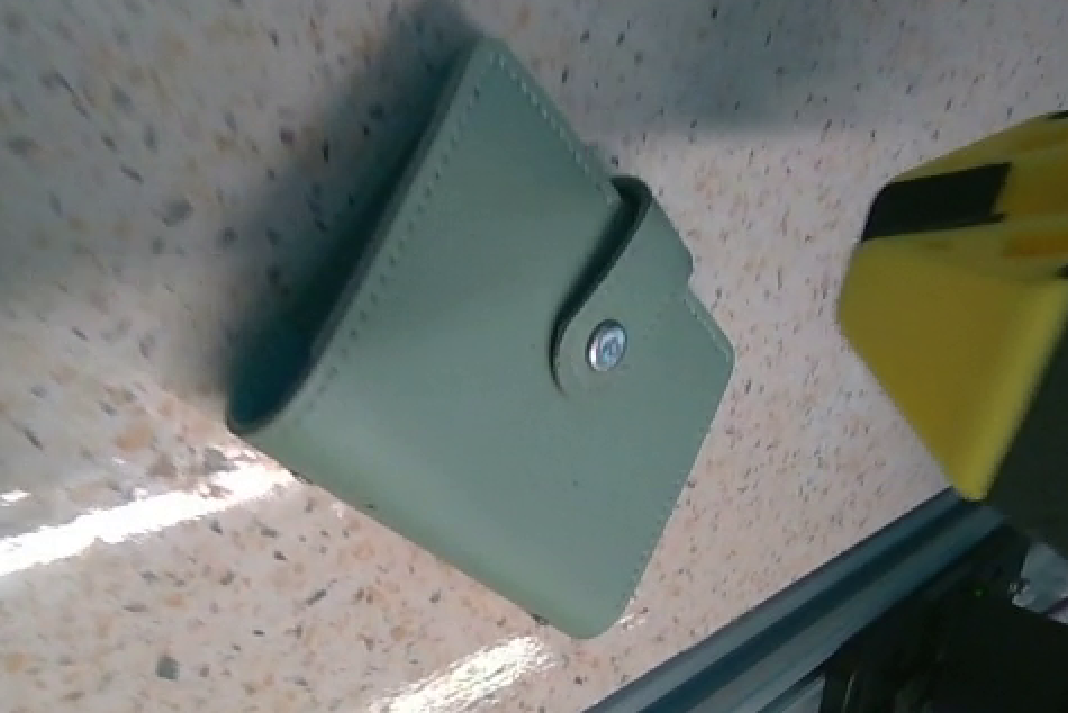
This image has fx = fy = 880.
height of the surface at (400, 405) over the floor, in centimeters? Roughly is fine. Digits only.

2

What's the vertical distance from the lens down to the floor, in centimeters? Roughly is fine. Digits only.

12

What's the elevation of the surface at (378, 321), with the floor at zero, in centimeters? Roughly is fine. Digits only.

2

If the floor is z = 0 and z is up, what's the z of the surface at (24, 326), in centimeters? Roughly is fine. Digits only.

0

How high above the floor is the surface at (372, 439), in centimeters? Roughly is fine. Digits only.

2

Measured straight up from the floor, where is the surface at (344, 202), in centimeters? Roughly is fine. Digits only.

0

